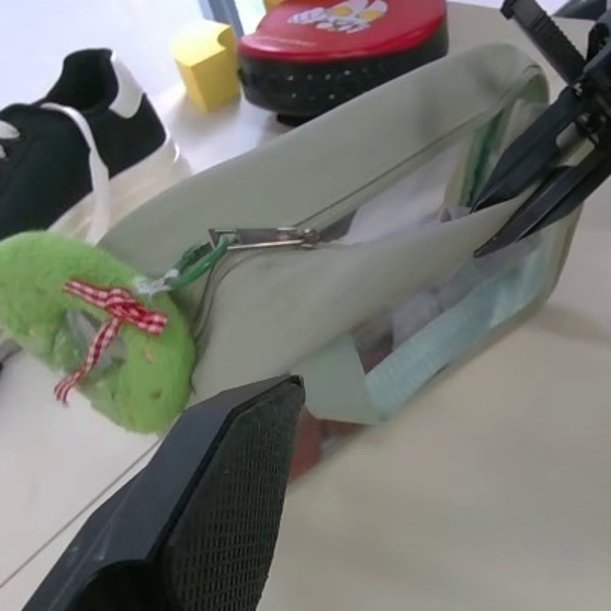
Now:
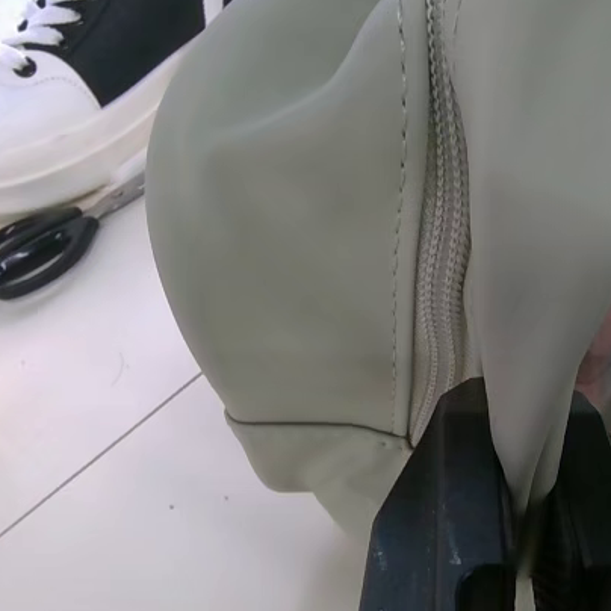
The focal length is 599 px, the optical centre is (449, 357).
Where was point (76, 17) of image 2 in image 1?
out of view
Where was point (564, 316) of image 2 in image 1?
moved
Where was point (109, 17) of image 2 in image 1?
[9, 195]
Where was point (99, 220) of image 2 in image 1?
[2, 362]
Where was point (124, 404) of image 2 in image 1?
[36, 523]
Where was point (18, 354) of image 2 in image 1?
out of view
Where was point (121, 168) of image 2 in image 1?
hidden
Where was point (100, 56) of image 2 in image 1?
[1, 227]
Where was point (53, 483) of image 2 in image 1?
out of view
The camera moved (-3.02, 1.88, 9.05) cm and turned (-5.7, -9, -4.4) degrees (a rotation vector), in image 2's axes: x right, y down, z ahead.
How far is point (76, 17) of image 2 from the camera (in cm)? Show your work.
In image 1: out of view, so can't triangulate
Estimated depth ≈ 30.4 cm
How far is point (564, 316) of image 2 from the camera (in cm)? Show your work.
In image 1: it moved, so can't triangulate
Estimated depth ≈ 6.1 cm
